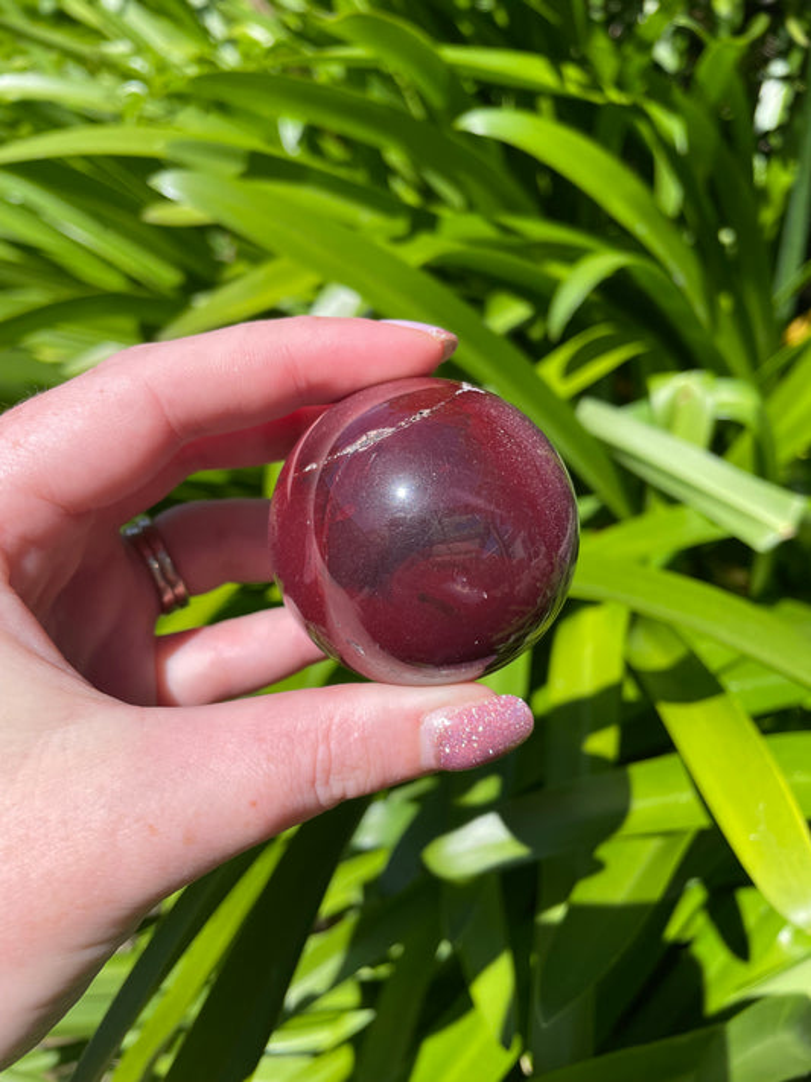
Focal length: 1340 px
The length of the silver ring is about 0.022 m.
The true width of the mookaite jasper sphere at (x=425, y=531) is 0.048 m.
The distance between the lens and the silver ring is 0.304 m.
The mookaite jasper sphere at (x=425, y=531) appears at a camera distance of 0.202 m.
